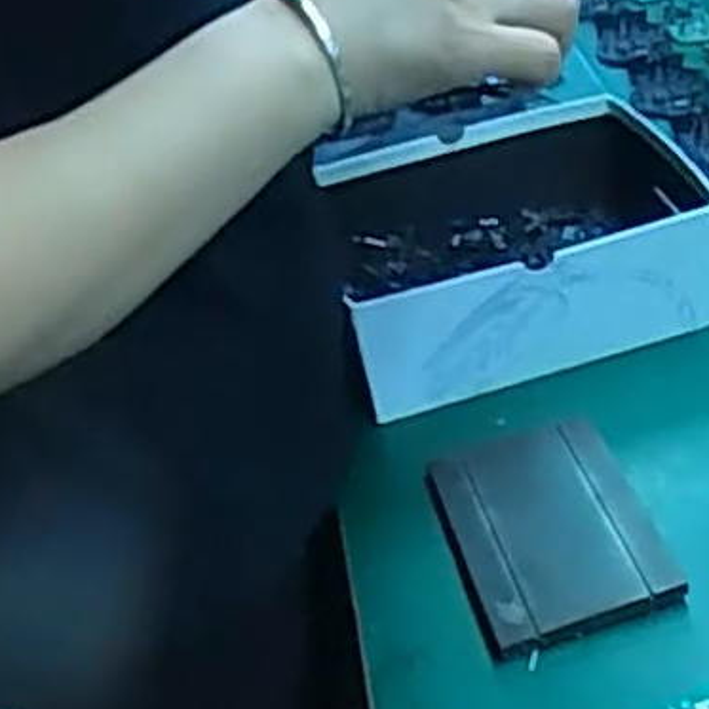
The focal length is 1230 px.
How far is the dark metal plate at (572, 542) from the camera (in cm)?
65.6
